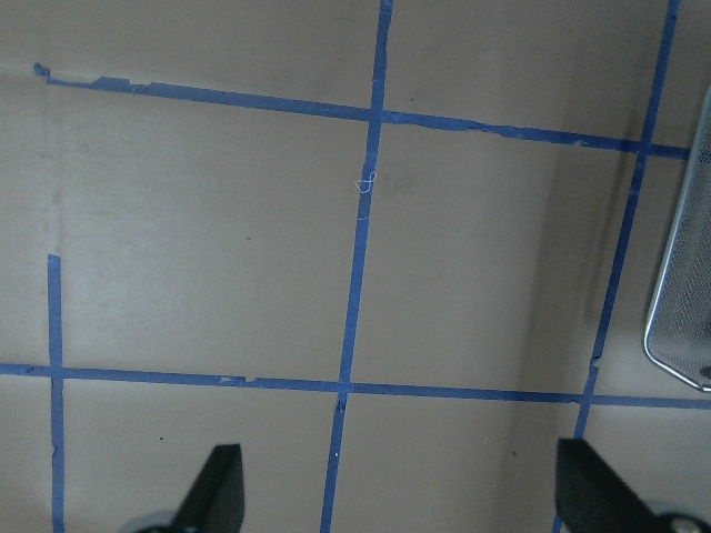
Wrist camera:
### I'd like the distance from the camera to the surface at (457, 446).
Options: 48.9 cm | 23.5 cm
48.9 cm

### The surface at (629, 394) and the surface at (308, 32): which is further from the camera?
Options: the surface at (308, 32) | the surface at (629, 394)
the surface at (629, 394)

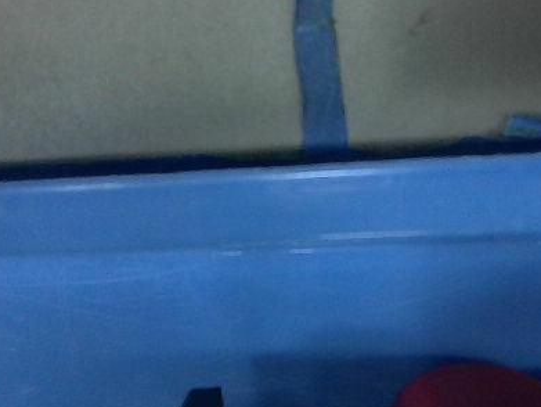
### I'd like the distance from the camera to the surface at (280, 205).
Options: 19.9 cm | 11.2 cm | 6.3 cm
11.2 cm

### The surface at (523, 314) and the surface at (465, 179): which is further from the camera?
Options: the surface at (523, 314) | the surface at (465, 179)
the surface at (523, 314)

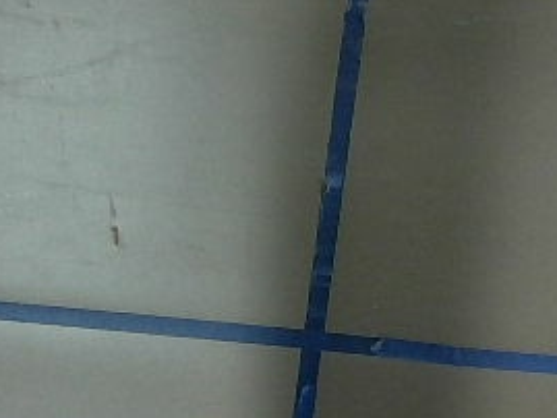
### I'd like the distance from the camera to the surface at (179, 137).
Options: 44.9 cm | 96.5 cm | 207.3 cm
44.9 cm

